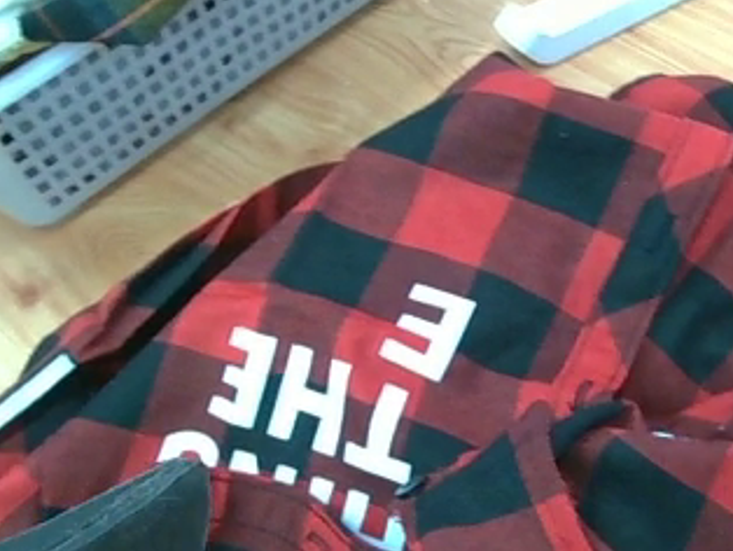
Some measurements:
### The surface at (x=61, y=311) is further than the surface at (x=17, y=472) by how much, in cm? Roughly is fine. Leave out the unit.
12

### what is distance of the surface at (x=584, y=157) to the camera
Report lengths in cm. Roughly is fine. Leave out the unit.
36

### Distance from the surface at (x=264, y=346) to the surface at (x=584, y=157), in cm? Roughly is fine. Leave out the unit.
15

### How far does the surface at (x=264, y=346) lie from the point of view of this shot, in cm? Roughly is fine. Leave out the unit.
36

